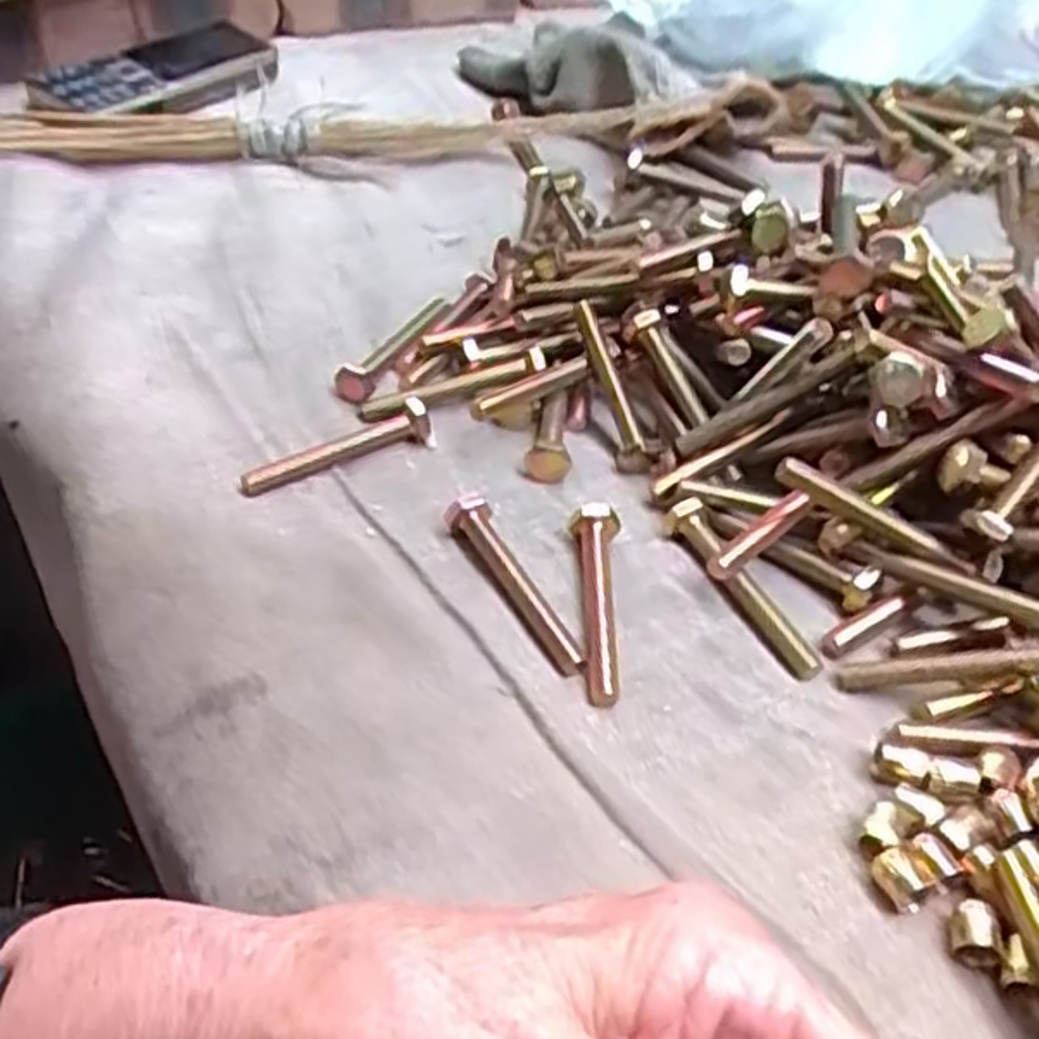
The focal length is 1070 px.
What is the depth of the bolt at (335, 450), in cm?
34.9
